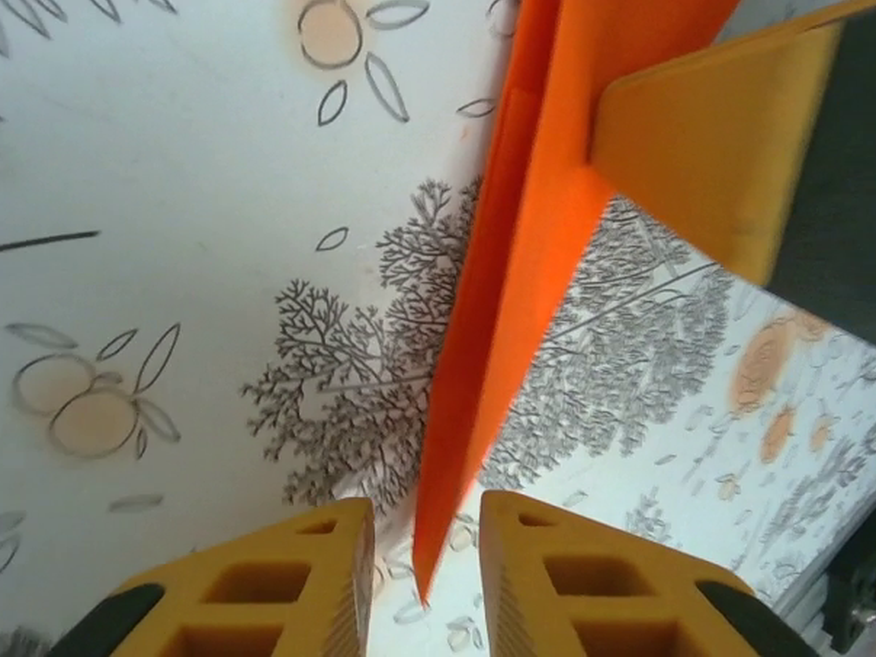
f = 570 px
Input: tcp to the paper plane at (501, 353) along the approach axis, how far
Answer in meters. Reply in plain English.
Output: Around 0.024 m forward.
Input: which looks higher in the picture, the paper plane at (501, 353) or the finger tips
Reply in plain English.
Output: The paper plane at (501, 353) is higher in the picture.
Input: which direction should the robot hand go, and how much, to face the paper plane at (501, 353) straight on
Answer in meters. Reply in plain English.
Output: The offset is 0.014 m right and 0.018 m up.
